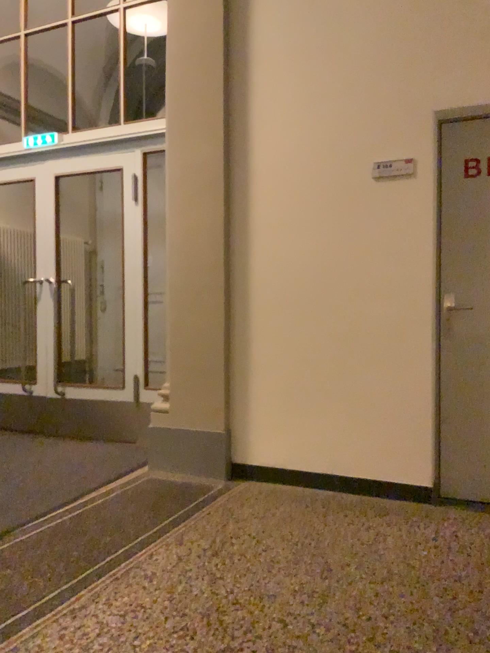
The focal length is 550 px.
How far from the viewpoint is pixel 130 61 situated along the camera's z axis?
4.12 m

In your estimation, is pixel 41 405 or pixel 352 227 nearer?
pixel 352 227

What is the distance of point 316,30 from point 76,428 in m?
3.23

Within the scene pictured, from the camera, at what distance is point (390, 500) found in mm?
2846

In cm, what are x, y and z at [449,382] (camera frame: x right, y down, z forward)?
(109, 34, 292)

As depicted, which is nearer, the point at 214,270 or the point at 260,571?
the point at 260,571

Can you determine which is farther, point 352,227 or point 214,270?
point 214,270

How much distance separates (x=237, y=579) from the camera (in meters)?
2.00

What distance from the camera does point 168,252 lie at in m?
3.38

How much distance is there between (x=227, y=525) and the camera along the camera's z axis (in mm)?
2502

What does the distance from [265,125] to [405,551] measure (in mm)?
2335

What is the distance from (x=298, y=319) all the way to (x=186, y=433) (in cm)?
98

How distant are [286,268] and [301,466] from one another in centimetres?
113

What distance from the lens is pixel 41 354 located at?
4379 millimetres

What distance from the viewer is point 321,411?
10.1 ft

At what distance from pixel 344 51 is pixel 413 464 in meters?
2.25

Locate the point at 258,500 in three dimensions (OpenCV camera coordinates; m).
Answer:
(0.07, 0.94, 2.85)

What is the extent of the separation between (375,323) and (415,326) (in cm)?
21

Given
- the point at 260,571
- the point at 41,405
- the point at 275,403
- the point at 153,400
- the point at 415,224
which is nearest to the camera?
the point at 260,571

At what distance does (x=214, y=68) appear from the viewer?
127 inches

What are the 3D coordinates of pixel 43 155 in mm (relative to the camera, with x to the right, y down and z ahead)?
(-1593, -1301, 4359)

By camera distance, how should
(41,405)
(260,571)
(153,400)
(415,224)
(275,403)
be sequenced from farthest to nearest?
(41,405)
(153,400)
(275,403)
(415,224)
(260,571)

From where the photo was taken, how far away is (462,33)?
276cm
